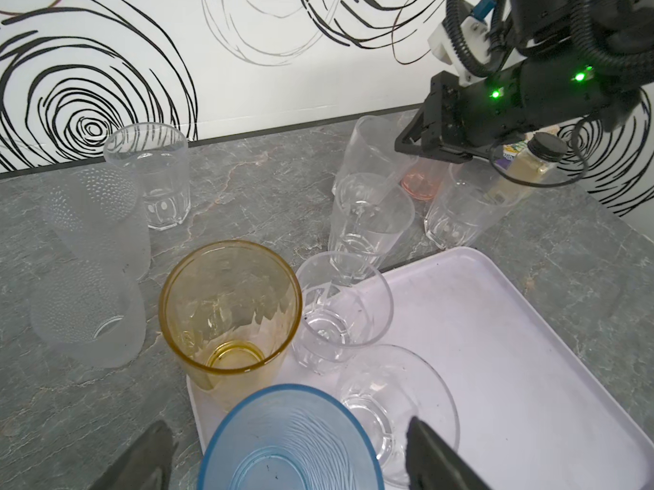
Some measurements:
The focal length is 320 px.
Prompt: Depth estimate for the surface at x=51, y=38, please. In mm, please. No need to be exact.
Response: 347 mm

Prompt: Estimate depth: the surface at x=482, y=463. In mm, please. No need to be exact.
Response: 298 mm

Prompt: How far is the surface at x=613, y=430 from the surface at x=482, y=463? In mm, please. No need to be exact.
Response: 148 mm

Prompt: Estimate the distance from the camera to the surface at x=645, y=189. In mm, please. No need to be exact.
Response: 588 mm

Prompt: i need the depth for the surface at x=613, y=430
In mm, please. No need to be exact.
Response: 344 mm

